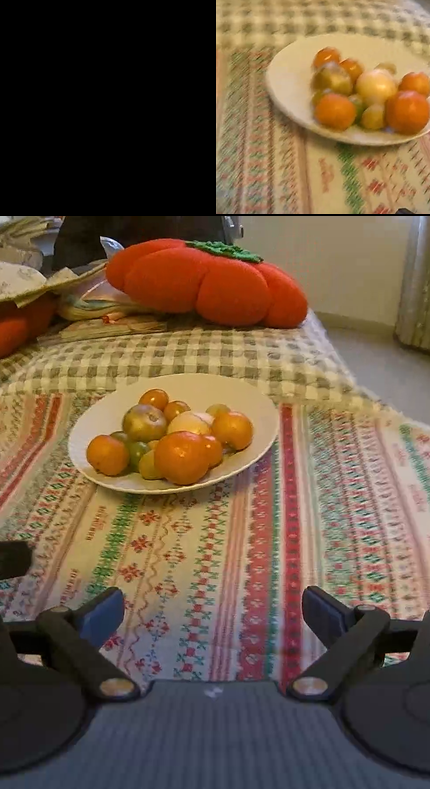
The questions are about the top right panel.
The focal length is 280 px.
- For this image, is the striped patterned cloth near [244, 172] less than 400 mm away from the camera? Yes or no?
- yes
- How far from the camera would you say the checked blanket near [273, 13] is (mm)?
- The depth is 380 mm.
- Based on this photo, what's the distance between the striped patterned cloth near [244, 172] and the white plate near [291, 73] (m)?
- Looks like 0.124 m.
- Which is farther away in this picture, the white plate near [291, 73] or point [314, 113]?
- the white plate near [291, 73]
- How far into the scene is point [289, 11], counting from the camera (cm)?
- 38.9 cm, roughly.
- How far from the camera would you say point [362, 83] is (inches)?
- Depth: 12.0 in.
